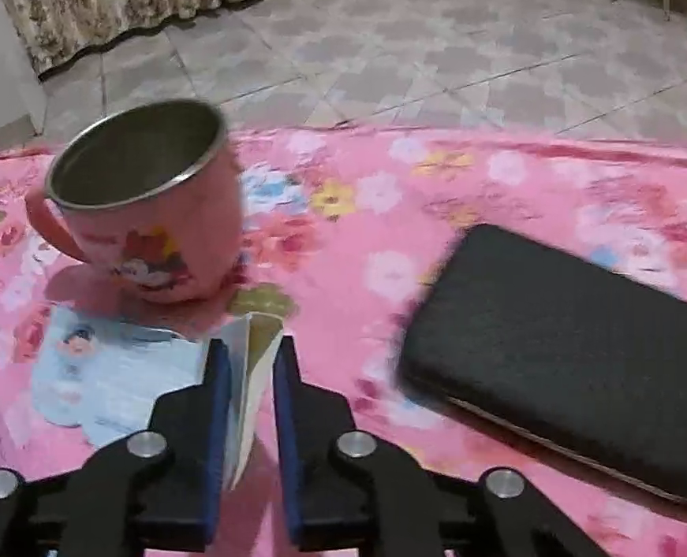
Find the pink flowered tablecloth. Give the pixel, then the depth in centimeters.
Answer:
[522, 180], 23.8 centimeters

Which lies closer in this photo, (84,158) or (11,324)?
(84,158)

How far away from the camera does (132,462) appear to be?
69mm

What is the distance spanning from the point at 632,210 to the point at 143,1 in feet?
6.905

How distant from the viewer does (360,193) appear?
243 mm

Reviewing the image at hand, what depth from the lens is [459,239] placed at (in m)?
0.202

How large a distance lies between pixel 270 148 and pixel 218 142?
0.392 ft

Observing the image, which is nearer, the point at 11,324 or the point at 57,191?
the point at 57,191

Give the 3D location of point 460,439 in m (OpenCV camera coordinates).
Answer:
(0.042, 0.056, 0.160)

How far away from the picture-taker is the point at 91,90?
151.0 cm

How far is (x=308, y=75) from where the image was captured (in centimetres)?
137.3

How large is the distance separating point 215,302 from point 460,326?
104mm

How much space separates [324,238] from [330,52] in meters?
1.428

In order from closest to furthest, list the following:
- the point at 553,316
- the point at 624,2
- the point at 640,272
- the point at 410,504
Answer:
1. the point at 410,504
2. the point at 553,316
3. the point at 640,272
4. the point at 624,2

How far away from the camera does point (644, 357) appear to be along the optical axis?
0.156 metres

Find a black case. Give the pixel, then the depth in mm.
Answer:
(585, 362), 159 mm

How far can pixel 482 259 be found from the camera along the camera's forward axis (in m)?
0.193

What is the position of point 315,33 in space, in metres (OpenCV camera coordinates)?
(-0.076, -0.878, 1.597)

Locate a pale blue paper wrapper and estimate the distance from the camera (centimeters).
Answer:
(128, 369), 18.7 centimeters

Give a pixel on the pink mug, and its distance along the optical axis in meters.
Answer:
(151, 212), 0.152 meters

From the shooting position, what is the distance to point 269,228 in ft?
0.767
